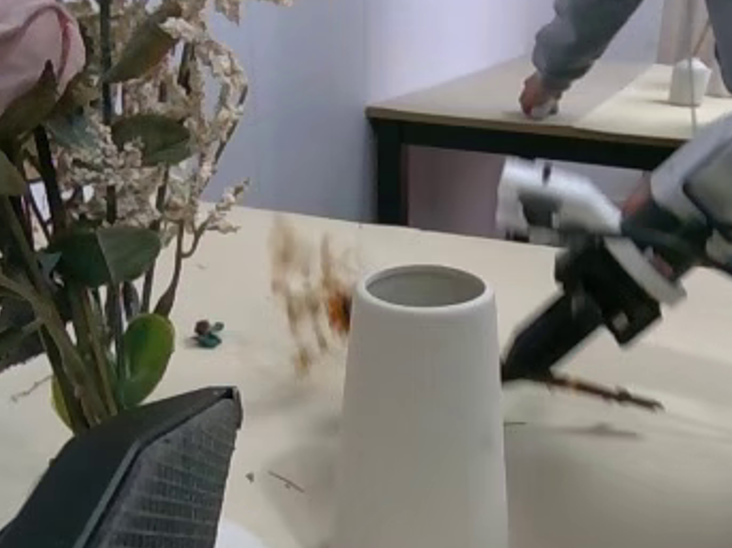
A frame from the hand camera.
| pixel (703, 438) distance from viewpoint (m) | 0.47 |
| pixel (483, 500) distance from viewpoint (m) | 0.33 |
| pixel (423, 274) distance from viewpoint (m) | 0.35 |
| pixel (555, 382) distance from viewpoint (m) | 0.54 |
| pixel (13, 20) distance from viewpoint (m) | 0.18 |
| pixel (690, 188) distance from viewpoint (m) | 0.41 |
